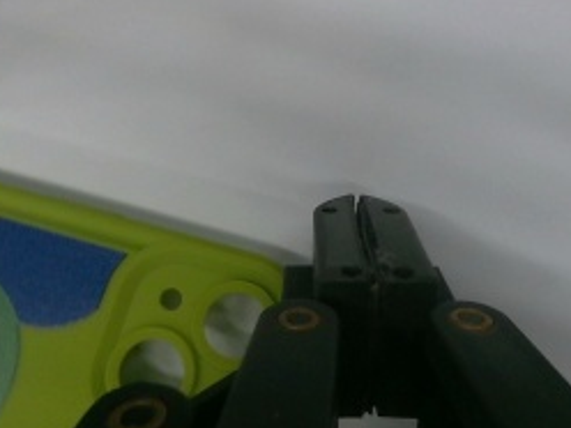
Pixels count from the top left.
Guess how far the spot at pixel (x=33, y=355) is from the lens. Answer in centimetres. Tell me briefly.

Estimated at 11.1 centimetres.

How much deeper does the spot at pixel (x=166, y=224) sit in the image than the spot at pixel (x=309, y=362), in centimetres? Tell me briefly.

Something like 5.5 centimetres.

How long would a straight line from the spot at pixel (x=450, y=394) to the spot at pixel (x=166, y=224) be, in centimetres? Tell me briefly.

Roughly 7.5 centimetres.

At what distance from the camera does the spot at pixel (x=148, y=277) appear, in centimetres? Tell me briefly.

Roughly 11.4 centimetres from the viewpoint.

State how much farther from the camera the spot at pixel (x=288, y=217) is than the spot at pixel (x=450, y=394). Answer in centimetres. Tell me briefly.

5.3 centimetres more distance.

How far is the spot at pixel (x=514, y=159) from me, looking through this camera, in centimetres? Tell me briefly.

About 11.7 centimetres.

